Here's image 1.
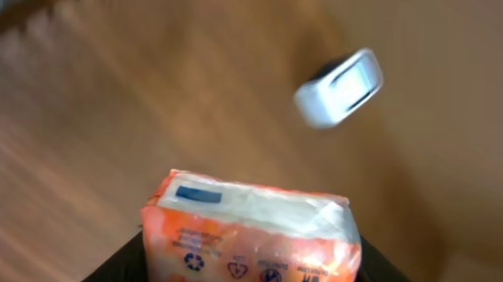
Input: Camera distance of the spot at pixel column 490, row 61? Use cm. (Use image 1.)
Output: 48.1 centimeters, roughly.
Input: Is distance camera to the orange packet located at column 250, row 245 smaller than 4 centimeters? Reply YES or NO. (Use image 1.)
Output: NO
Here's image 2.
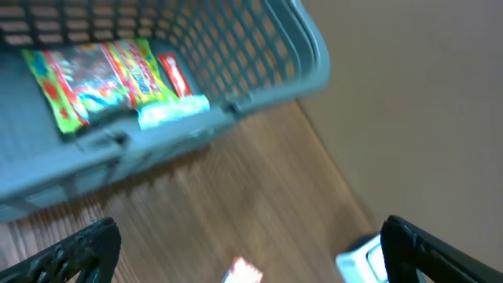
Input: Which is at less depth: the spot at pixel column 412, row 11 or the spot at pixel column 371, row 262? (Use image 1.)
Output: The spot at pixel column 371, row 262, I think.
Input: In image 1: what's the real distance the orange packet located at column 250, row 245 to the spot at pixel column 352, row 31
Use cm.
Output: Just about 61.9 centimeters.
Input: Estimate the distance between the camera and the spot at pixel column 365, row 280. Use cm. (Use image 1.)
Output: 6.5 centimeters, roughly.
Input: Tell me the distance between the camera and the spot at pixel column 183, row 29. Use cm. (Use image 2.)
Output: Roughly 45.2 centimeters from the viewpoint.
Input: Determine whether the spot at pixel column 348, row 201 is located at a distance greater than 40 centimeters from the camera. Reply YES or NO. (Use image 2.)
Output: YES
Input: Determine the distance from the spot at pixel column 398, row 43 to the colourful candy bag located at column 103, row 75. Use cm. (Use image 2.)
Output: Close to 51.0 centimeters.
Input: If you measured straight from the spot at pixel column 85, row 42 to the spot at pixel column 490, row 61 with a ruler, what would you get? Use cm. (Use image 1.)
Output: About 58.7 centimeters.
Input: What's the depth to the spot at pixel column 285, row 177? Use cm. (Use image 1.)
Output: Roughly 57.3 centimeters from the viewpoint.
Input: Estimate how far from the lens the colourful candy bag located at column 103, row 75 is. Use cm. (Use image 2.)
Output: It's roughly 38.0 centimeters from the lens.
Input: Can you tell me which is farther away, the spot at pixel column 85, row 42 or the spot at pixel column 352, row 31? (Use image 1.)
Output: The more distant is the spot at pixel column 352, row 31.
